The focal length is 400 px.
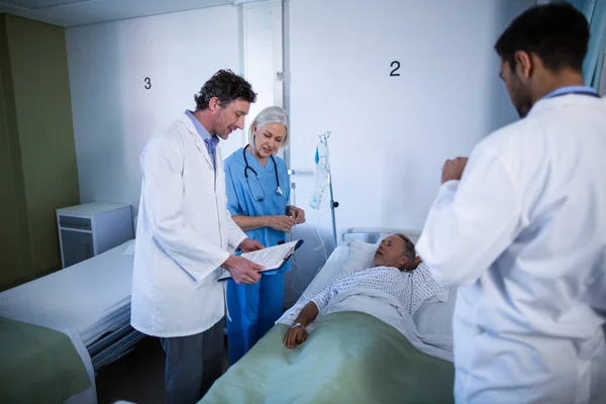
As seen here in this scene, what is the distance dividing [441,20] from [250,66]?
4.13ft

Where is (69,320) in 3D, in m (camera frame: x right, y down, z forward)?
(-1.12, 0.57, 1.90)

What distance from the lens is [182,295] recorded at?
1485 mm

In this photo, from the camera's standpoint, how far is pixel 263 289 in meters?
2.14

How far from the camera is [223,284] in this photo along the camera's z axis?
1.71 meters

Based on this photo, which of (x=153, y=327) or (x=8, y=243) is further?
(x=8, y=243)

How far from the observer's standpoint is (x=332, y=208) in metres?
2.46

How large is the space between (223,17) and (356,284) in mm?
2122

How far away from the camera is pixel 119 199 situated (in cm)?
347

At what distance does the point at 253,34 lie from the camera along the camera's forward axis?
107 inches

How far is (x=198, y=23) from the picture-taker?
291 cm

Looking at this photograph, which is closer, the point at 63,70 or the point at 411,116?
the point at 411,116

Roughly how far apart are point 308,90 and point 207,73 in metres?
0.82

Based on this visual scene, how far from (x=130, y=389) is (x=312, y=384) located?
141cm

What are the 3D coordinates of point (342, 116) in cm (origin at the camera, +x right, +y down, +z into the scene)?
(27, -57, 265)

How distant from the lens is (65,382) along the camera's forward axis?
5.50ft

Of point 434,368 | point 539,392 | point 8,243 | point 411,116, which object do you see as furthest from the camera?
point 8,243

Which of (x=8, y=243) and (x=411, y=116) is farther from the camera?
(x=8, y=243)

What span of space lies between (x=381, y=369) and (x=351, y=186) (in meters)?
1.55

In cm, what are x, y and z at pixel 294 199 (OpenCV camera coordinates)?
(-6, -2, 287)

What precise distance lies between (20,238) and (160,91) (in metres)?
1.73

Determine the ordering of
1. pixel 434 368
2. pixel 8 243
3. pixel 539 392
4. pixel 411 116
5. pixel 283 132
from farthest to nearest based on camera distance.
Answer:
pixel 8 243, pixel 411 116, pixel 283 132, pixel 434 368, pixel 539 392

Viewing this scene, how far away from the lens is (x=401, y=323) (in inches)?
63.5
